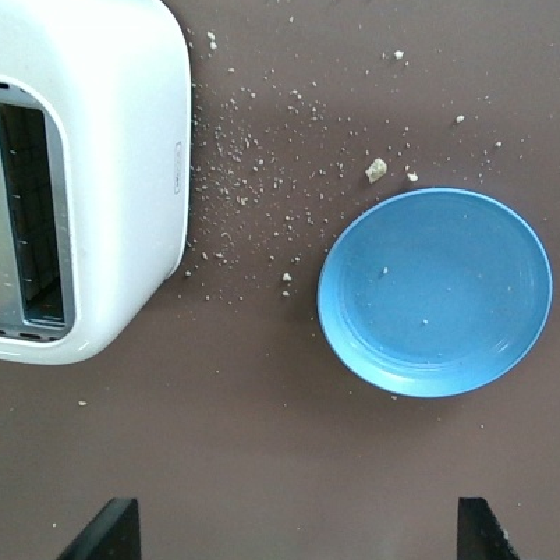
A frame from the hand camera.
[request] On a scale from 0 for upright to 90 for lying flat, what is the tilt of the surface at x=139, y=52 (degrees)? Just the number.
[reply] 2
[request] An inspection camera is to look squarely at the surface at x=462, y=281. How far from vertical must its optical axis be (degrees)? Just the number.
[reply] 1
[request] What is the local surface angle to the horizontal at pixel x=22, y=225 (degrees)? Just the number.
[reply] 76
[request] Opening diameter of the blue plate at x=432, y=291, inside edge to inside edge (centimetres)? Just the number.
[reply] 18.6
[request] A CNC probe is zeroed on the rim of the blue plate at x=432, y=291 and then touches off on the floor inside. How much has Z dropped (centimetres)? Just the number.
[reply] 1.9
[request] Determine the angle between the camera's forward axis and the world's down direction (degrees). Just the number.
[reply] 26
